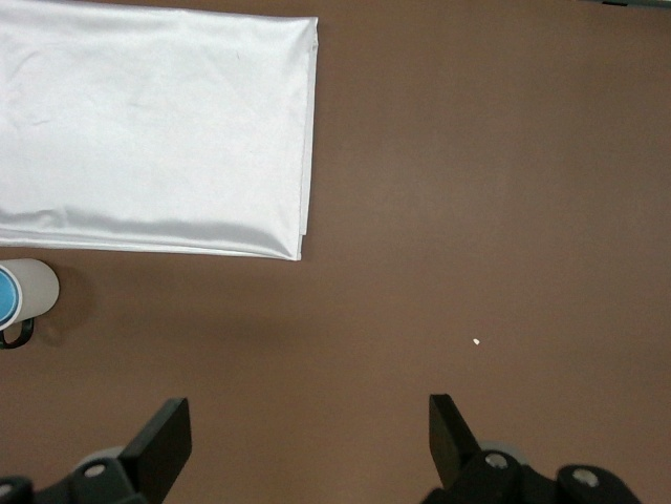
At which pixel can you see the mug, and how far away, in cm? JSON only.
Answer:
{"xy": [33, 289], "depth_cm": 54.8}

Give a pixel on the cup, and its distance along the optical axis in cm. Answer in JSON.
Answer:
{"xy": [5, 296], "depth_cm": 51.3}

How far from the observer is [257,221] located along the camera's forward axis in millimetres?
599

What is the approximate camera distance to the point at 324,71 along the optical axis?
1.946ft

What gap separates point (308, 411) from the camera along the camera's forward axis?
0.621m

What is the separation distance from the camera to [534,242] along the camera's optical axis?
612 mm

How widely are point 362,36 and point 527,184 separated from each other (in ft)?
1.080

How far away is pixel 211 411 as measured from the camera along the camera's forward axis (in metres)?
0.619

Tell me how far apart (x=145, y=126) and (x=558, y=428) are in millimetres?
778

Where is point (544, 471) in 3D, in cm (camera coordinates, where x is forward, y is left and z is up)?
(63.0, -32.4, -34.2)

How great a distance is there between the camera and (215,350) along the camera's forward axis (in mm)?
614

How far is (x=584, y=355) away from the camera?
2.041 feet

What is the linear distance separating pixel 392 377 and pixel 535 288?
0.256 m

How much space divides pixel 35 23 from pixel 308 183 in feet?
1.491

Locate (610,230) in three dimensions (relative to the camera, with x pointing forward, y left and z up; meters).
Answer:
(0.612, -0.415, 0.035)

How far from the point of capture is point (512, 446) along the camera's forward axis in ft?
2.059

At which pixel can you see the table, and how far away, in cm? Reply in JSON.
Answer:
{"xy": [306, 431], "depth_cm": 62.2}
